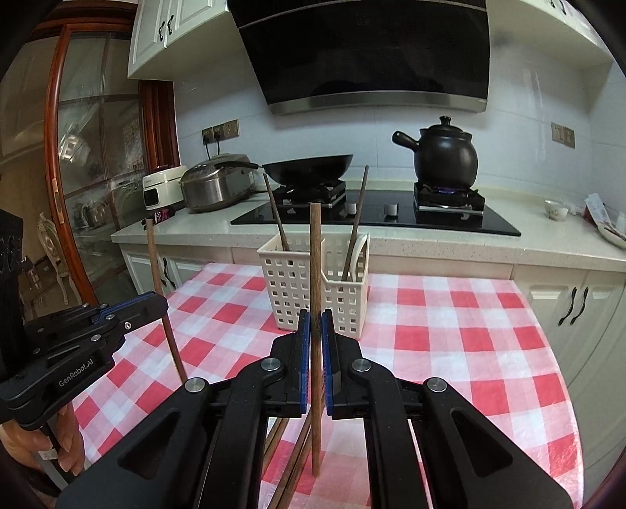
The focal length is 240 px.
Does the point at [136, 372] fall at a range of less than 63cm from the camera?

yes

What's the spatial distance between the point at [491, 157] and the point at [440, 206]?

52.3cm

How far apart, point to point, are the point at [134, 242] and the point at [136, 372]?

72.5cm

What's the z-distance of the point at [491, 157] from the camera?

76.8cm

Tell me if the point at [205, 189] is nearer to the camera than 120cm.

yes

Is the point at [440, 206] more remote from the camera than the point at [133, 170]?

no

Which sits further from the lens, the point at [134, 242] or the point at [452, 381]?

the point at [134, 242]

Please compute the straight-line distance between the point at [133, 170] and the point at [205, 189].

78.2cm

